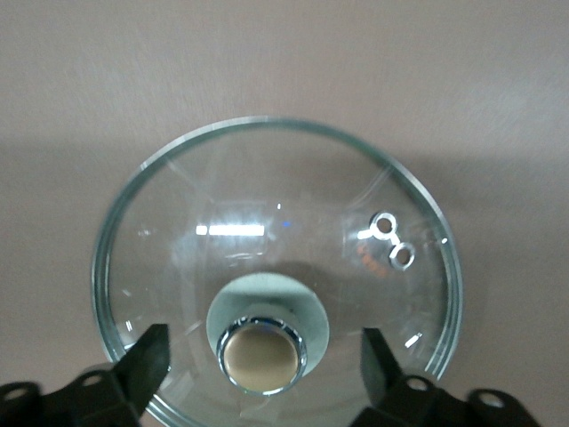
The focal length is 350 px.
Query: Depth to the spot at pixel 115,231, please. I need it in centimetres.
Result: Looking through the camera, the spot at pixel 115,231 is about 22.3 centimeters away.
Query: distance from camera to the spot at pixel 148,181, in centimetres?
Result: The spot at pixel 148,181 lies at roughly 21.5 centimeters from the camera.
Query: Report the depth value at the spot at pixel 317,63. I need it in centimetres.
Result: The spot at pixel 317,63 has a depth from the camera of 19.7 centimeters.
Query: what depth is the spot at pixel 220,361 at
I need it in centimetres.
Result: Looking through the camera, the spot at pixel 220,361 is about 16.5 centimeters away.
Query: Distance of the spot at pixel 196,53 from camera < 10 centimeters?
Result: no
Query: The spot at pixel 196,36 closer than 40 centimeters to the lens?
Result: yes
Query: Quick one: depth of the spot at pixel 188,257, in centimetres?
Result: Along the camera's viewing axis, the spot at pixel 188,257 is 22.5 centimeters out.
